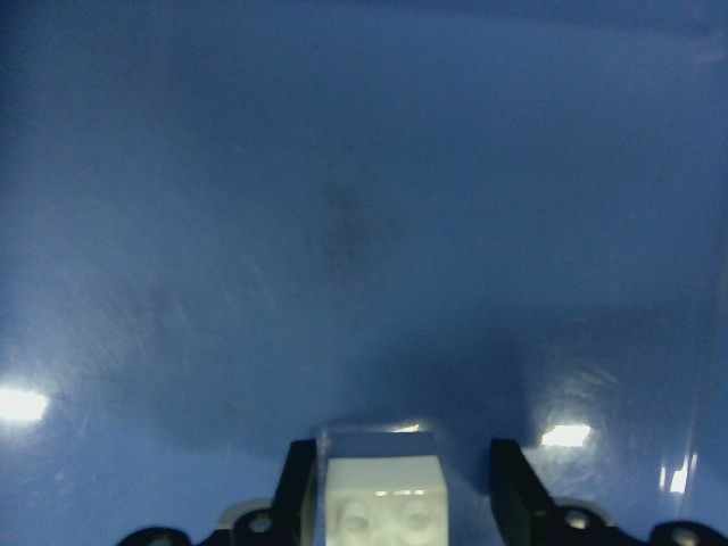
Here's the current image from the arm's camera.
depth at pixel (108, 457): 16 centimeters.
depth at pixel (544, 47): 15 centimeters.
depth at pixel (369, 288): 15 centimeters.
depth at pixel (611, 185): 15 centimeters.
